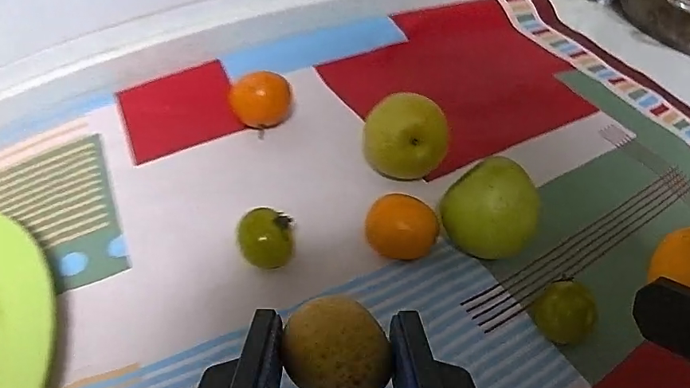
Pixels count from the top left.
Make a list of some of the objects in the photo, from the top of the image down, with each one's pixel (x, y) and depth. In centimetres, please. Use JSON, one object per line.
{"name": "orange fruit", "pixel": [260, 99], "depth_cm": 30.9}
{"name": "green apple", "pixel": [405, 135], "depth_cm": 26.2}
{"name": "green apple", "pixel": [492, 211], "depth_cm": 21.8}
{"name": "orange fruit", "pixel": [398, 226], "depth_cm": 23.0}
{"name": "green tomato", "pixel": [265, 238], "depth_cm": 22.9}
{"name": "green tomato", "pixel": [565, 313], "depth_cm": 19.0}

